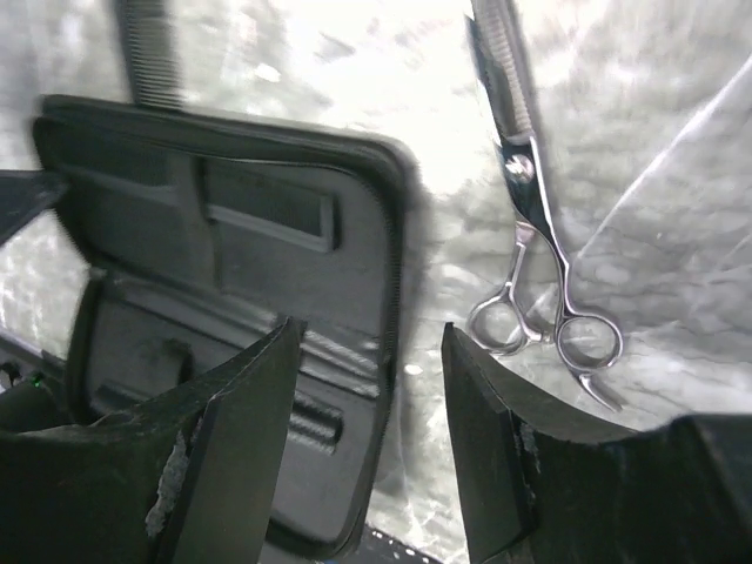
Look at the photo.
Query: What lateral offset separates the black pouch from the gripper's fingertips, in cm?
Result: Best guess: 7.6 cm left.
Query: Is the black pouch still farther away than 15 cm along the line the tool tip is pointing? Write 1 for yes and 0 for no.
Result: 0
